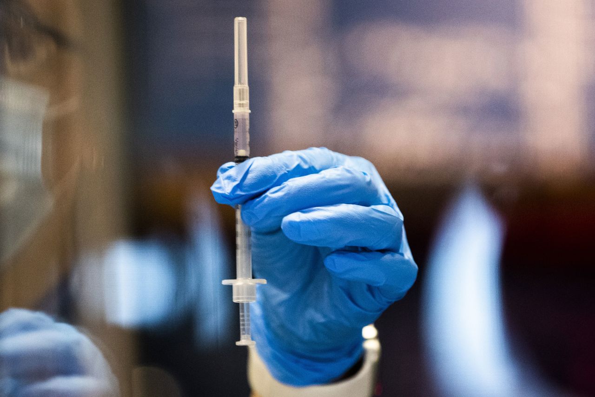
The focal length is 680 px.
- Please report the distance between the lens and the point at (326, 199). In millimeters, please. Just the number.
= 314
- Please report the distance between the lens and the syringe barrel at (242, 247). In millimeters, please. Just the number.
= 317
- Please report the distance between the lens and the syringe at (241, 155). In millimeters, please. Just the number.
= 320
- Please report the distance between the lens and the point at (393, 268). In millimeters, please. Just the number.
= 323
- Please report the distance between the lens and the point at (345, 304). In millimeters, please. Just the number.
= 352
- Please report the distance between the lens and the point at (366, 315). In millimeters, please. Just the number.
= 353
